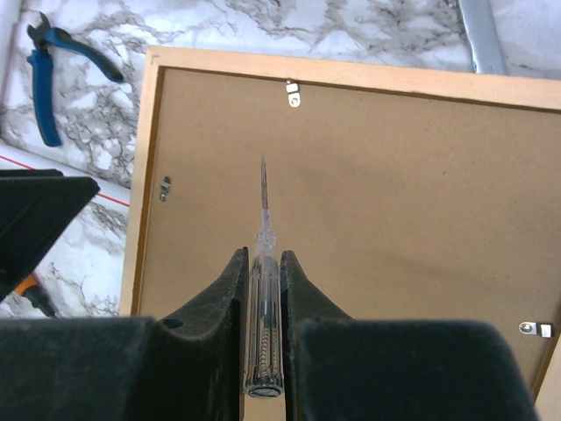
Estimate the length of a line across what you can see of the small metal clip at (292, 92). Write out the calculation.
Real size ≈ 1.8 cm
Opposite edges: (291, 80), (295, 107)
Apparent size = √((295 − 291)² + (107 − 80)²) = 27 px
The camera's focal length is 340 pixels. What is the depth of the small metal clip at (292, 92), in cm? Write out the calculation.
Distance = focal length × real size ÷ apparent size = 340 × 1.8 ÷ 27 = 22.7 cm
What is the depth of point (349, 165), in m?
0.233
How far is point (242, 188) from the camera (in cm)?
26.6
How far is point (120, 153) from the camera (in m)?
0.365
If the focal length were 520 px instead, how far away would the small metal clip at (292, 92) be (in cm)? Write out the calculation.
Distance = focal length × real size ÷ apparent size = 520 × 1.8 ÷ 27 = 34.7 cm
